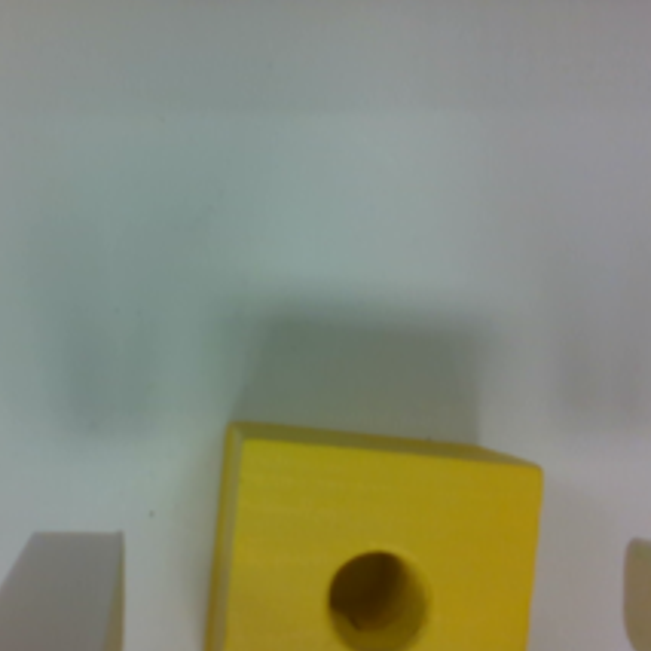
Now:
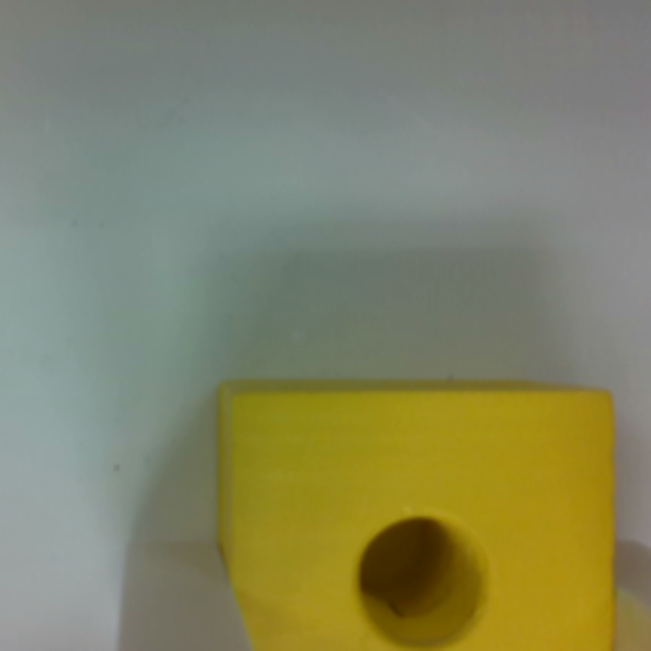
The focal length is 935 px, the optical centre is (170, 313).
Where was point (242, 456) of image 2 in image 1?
[236, 503]
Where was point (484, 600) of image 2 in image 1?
[427, 618]
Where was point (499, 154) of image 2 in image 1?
[448, 242]
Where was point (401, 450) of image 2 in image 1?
[362, 498]
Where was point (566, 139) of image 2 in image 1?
[504, 230]
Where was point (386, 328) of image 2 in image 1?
[354, 387]
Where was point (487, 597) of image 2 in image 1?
[430, 615]
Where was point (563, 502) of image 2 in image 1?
[491, 539]
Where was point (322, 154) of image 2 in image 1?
[301, 242]
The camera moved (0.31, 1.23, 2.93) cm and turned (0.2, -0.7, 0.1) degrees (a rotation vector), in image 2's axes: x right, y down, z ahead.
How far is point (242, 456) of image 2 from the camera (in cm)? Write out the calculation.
Match in image 1: (236, 503)
Lens distortion: small
Without the rotation = (236, 503) rotated by (-0.2, 0.7, -0.1) degrees = (248, 506)
Parallax in y = 506 - 456 = 50 px
Pixels from centre = 506 - 313 = 193 px
Depth = (focal length * move down - pixels from centre * move ahead) / parallax = (935 * 1.23 - 193 * 2.93) / 50 = (1150.05 - 565.49) / 50 = 584.56 / 50 = 11.7 cm
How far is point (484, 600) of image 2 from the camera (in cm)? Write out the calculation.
Match in image 1: (427, 618)
Lens distortion: small
Without the rotation = (427, 618) rotated by (-0.2, 0.7, -0.1) degrees = (440, 622)
Parallax in x = 440 - 484 = -44 px
Pixels from centre = 440 - 170 = 270 px
Depth = (focal length * move right - pixels from centre * move ahead) / parallax = (935 * 0.31 - 270 * 2.93) / (-44) = (289.85 - 791.1) / (-44) = -501.25 / (-44) = 11.4 cm
